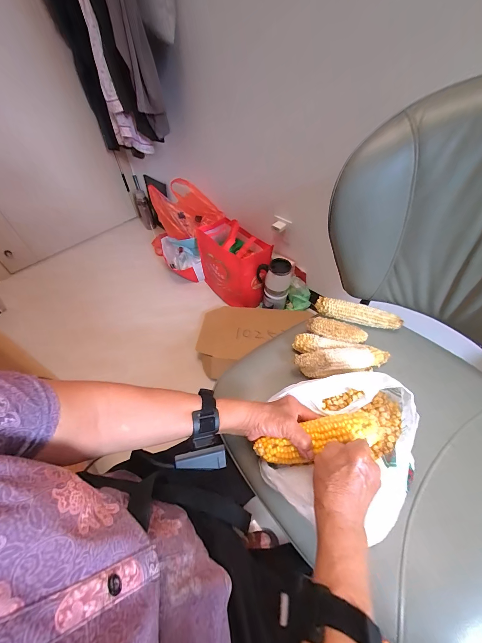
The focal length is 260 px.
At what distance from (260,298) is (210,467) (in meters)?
0.872

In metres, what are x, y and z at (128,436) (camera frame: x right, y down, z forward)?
(-0.127, 0.130, 0.299)

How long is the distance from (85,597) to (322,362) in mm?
392

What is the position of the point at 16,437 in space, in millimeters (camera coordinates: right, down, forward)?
(-175, 90, 207)

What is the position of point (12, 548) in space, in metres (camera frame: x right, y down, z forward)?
(-0.129, 0.128, 0.150)

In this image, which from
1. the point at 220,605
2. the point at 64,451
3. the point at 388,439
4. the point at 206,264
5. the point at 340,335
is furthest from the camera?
the point at 206,264

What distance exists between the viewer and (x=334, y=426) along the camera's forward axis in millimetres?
371

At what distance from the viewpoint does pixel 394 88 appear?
0.880 m

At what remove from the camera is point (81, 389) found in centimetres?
28.4

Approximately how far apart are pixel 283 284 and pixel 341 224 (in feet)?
1.782

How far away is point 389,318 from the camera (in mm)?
552

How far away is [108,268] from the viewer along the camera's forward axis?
160.4cm

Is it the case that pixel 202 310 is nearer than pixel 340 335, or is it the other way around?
pixel 340 335

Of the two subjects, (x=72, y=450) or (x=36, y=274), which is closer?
(x=72, y=450)

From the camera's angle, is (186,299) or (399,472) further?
(186,299)

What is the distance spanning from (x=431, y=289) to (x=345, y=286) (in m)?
0.158

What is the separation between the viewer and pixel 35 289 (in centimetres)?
143.3

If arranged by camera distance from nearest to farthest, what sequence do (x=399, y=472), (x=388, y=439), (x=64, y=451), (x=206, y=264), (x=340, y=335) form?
1. (x=64, y=451)
2. (x=399, y=472)
3. (x=388, y=439)
4. (x=340, y=335)
5. (x=206, y=264)

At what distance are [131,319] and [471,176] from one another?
135.8 cm

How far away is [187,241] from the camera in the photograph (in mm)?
1296

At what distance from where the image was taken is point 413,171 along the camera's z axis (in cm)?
41.7

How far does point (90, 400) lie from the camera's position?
0.281m

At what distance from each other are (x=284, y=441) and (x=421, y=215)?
1.400 ft
